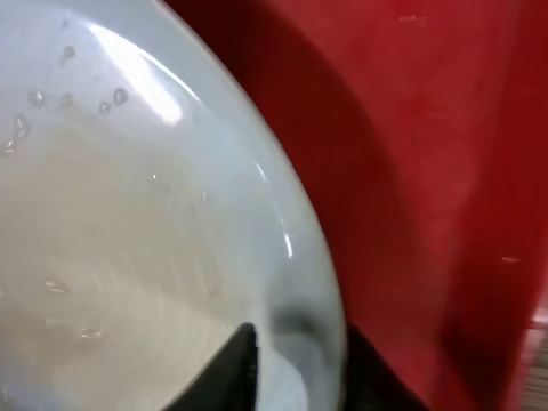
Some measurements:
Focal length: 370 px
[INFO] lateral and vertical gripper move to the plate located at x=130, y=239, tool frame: left: 0.044 meters; up: 0.022 meters
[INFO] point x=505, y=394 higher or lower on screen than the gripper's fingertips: lower
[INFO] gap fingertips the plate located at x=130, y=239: 0.051 meters
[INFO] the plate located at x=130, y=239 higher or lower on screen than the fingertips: higher
